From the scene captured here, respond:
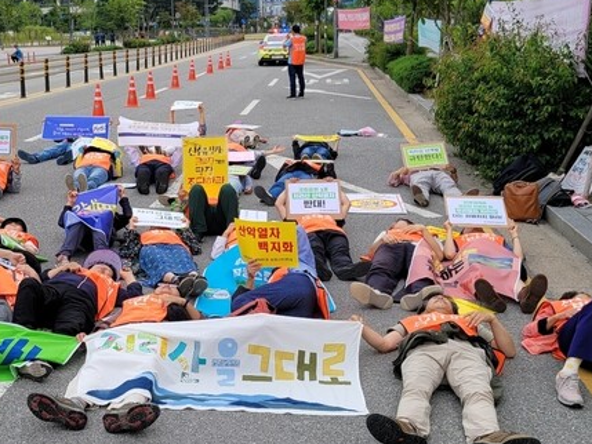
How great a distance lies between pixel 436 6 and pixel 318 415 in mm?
18956

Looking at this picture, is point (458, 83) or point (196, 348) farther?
point (458, 83)

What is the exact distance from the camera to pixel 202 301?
587cm

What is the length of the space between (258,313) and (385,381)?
865mm

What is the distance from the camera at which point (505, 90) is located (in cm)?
1030

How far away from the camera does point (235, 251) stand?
645cm

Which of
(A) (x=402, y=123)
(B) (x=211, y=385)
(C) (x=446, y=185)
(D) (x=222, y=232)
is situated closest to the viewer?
(B) (x=211, y=385)

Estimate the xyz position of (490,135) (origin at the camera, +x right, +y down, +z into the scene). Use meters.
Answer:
(2.43, -1.09, 10.44)

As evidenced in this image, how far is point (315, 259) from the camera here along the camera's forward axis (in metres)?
6.89

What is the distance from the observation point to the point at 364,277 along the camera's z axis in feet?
21.9

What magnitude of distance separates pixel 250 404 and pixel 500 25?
9255 mm

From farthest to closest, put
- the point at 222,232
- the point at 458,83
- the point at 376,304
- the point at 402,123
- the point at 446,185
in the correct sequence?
the point at 402,123, the point at 458,83, the point at 446,185, the point at 222,232, the point at 376,304

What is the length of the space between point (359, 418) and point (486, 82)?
24.8 ft

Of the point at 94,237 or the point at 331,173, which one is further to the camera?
the point at 331,173

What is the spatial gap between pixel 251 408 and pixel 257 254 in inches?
73.2

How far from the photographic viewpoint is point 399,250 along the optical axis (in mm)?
6780

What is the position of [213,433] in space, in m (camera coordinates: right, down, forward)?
(-0.42, 1.08, 4.02)

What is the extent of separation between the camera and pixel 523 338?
215 inches

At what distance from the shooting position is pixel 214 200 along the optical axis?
8.52 meters

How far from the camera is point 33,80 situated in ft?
99.3

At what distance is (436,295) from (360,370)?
907mm

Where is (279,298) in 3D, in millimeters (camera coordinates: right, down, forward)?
(-114, 512, 5352)

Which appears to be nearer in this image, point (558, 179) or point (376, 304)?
point (376, 304)
